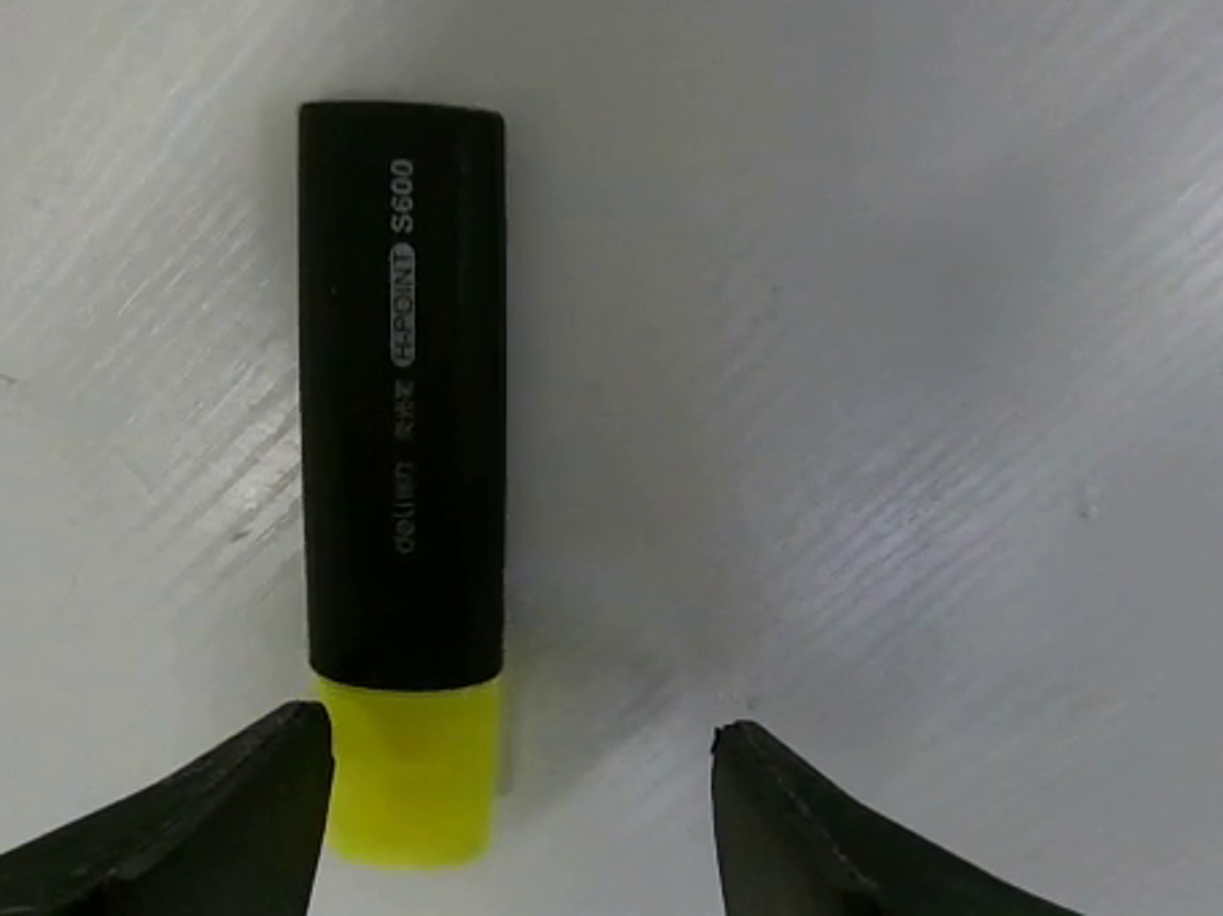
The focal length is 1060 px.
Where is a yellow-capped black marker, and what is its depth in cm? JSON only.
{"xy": [400, 176], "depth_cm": 12.3}
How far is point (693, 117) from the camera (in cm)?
12.8
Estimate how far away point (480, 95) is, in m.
0.127
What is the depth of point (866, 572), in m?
0.155
